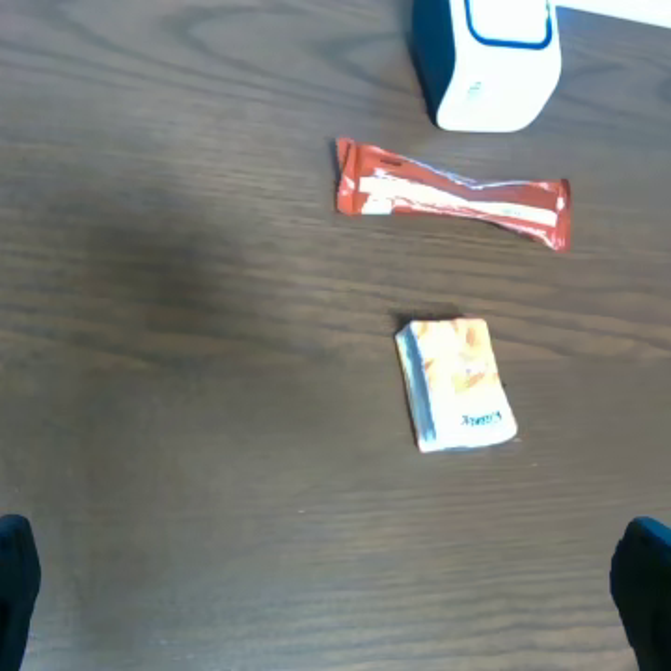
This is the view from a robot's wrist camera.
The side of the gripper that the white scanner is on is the right.
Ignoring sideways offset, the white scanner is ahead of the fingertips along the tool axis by 38 cm.
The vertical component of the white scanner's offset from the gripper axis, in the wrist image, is 7 cm up.
